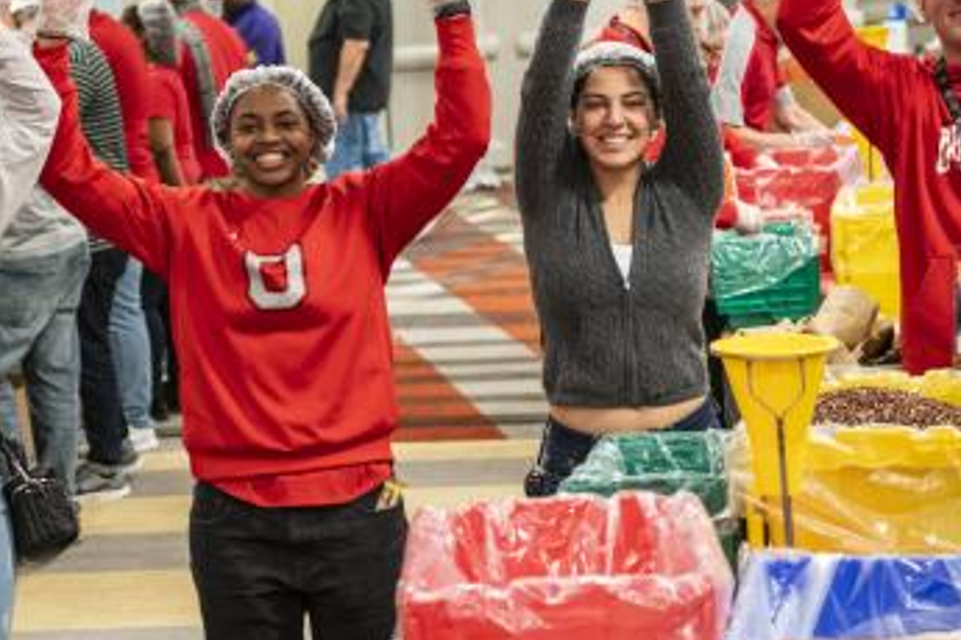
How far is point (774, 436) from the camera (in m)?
2.881
